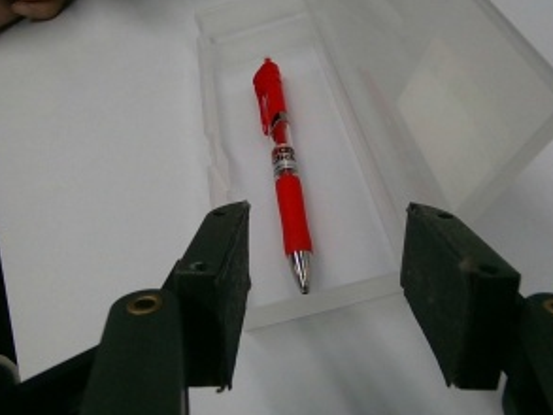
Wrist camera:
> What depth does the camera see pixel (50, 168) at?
24.3 centimeters
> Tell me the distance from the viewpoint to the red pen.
19.1 centimeters
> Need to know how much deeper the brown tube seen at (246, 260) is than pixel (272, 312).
This image doesn't seem to have a brown tube in it.
